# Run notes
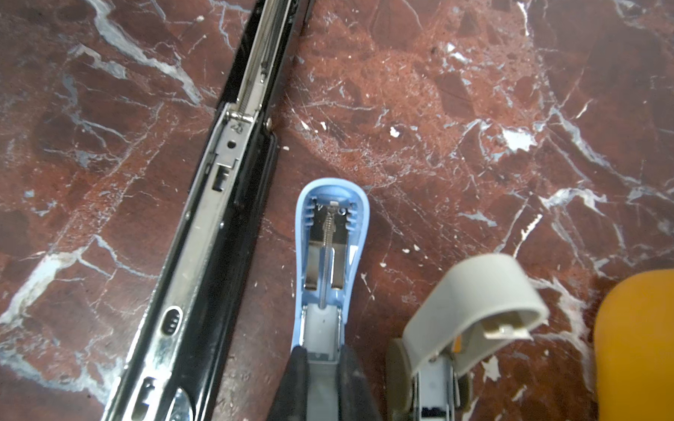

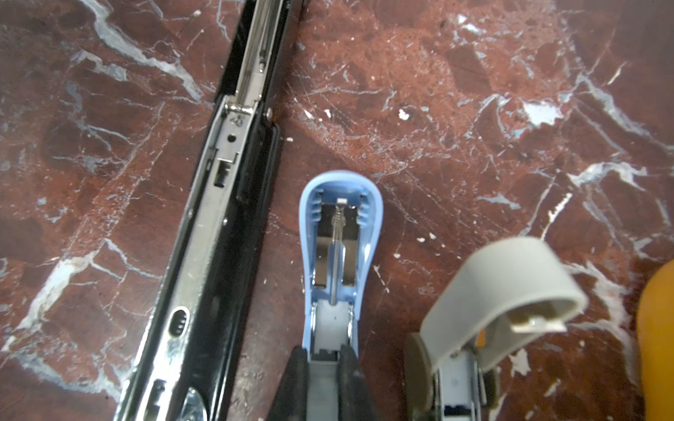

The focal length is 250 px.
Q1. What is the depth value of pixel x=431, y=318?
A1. I'd say 9.7 centimetres.

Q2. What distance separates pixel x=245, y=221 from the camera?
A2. Close to 11.5 centimetres.

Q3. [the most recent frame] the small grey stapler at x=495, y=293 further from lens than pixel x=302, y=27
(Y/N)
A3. N

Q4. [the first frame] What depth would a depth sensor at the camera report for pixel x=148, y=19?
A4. Pixel x=148, y=19 sits about 15.0 centimetres away.

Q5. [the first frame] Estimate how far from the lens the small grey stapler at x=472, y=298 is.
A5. Depth: 7.2 centimetres.

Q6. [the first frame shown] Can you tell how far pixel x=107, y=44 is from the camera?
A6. 14.2 centimetres from the camera.

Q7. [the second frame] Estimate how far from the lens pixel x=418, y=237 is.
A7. Its depth is about 13.2 centimetres.

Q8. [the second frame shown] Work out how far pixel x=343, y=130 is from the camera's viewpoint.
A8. About 14.2 centimetres from the camera.

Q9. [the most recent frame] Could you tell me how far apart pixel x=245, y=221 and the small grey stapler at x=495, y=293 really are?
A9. Roughly 9.6 centimetres.

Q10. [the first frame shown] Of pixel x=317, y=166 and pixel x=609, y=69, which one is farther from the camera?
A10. I think pixel x=609, y=69.

